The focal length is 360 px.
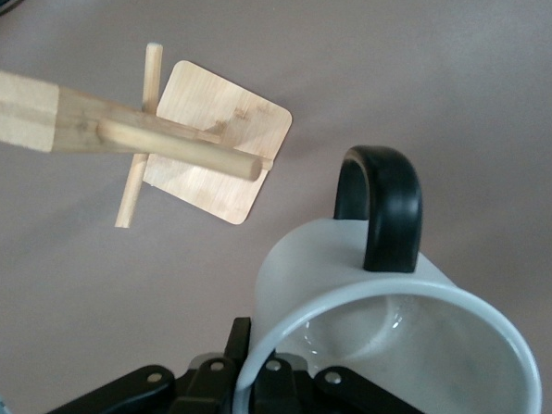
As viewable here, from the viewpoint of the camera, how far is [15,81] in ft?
0.427

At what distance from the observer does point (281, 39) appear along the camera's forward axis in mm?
449

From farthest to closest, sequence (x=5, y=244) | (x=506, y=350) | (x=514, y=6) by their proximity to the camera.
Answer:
(x=5, y=244) > (x=514, y=6) > (x=506, y=350)

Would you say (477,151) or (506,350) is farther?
(477,151)

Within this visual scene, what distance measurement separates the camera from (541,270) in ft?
1.563

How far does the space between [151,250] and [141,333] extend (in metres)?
0.126

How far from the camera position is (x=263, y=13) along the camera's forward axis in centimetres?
44.6

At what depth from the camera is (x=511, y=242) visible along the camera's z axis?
473 mm

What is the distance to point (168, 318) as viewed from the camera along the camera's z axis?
505mm

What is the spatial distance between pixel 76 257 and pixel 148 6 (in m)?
0.347

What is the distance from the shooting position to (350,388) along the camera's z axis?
0.104m

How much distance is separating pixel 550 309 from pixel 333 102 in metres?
0.408

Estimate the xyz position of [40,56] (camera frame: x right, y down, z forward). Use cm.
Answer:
(-30.4, -19.4, 46.3)

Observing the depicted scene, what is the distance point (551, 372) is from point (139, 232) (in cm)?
60.7

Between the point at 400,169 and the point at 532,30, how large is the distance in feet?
1.534

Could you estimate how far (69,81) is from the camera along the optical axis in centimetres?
46.6

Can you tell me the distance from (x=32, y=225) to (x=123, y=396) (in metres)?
0.492

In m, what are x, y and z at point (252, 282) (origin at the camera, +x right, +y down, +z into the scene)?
(-0.033, 0.105, 0.493)

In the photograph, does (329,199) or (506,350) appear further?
(329,199)

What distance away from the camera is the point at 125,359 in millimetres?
517

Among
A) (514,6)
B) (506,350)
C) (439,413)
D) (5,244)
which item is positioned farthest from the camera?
(5,244)

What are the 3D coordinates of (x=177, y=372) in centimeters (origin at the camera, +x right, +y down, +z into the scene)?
(-14.4, 24.2, 51.6)

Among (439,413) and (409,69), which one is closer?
(439,413)
